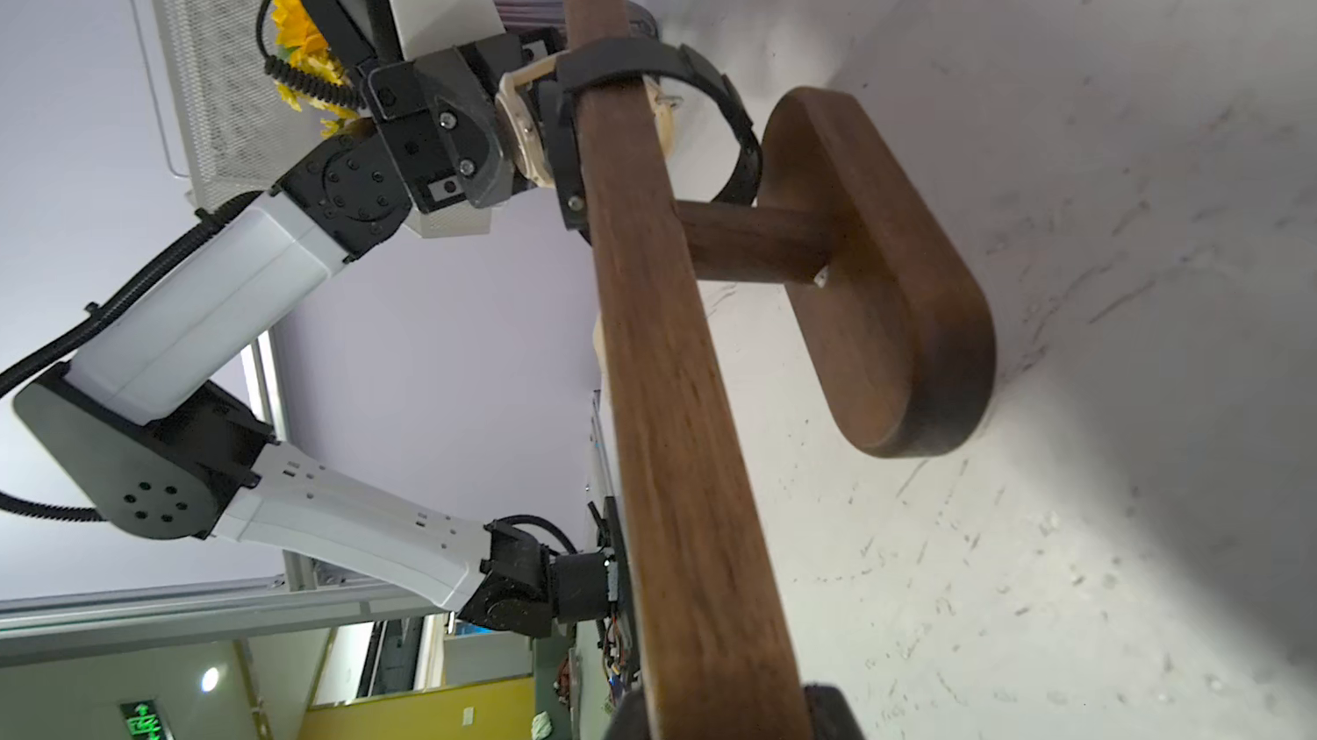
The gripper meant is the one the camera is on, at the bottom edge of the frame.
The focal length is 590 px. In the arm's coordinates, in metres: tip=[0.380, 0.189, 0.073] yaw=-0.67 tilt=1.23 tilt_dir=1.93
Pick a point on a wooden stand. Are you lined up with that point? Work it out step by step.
Wooden stand: at (892, 316)
Where the gripper would land, going straight down: (1048, 656)
Error right in the picture ≈ -0.023 m
Error up in the picture ≈ 0.067 m
Picture right, in the arm's axes = (cos(yaw), sin(yaw)) = (cos(-0.67), sin(-0.67)) = (0.784, -0.621)
Picture up, in the arm's axes = (-sin(yaw), cos(yaw)) = (0.621, 0.784)
Move = error right × picture right + error up × picture up = -0.023 × (0.784, -0.621) + 0.067 × (0.621, 0.784) = (0.024, 0.067) m
Goal = tip + move = (0.380, 0.189) + (0.024, 0.067) = (0.404, 0.256) m
Distance to move = √(0.024² + 0.067²) = 0.071 m
Lined up (within 0.02 m)? 0.071 ≥ 0.02, so no
